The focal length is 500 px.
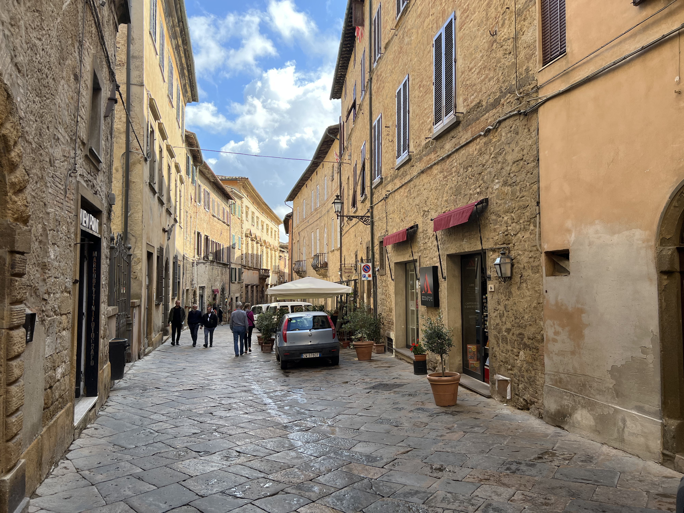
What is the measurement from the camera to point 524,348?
22.1 feet

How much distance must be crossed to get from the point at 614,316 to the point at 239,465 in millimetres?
4061

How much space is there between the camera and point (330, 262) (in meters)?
26.0

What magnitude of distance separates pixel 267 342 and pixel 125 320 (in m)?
4.62

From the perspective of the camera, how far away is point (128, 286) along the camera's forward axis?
12531 mm

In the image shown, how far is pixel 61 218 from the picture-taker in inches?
209

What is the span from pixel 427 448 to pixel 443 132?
6153 mm

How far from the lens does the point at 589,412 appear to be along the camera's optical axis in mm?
5441

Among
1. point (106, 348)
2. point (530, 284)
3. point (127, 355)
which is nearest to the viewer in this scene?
point (530, 284)

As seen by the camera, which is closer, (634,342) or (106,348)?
(634,342)

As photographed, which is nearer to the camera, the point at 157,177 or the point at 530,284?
the point at 530,284

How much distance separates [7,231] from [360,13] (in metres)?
15.5

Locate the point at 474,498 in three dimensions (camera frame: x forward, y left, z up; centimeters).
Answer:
(400, -105, -194)

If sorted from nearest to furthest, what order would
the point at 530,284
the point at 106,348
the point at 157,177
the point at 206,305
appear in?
1. the point at 530,284
2. the point at 106,348
3. the point at 157,177
4. the point at 206,305

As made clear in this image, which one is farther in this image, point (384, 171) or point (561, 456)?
point (384, 171)

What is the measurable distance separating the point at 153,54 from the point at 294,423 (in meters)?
12.9

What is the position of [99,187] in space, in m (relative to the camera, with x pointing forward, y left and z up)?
(7.38, 3.58, 1.01)

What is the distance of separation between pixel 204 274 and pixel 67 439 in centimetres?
2441

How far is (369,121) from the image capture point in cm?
1591

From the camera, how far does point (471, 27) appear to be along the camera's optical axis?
8.32 meters

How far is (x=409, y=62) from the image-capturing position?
38.6 ft

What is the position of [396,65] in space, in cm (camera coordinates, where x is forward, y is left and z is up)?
(1295, -141, 495)

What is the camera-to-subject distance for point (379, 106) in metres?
14.8
